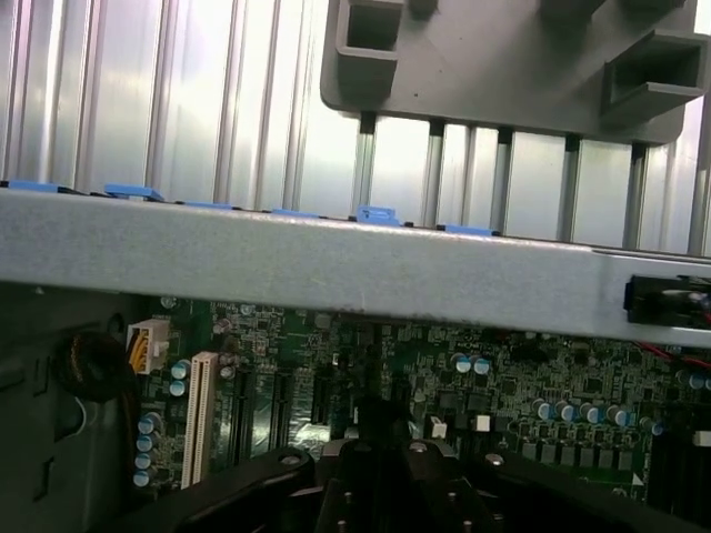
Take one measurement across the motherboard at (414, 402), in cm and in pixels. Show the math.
True size: about 27.8 cm
Edge pixels: (142, 394), (661, 410)
Size in the image = sqrt((661 - 142)^2 + (410 - 394)^2) = 519 px
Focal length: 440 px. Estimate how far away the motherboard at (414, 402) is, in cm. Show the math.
Distance from the camera = focal length * true size / size in the image = 440 * 27.8 / 519 = 23.6 cm
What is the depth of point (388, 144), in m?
0.250
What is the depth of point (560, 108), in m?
0.247
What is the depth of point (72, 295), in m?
0.175
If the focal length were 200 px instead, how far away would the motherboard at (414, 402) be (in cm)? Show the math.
Distance from the camera = focal length * true size / size in the image = 200 * 27.8 / 519 = 10.7 cm
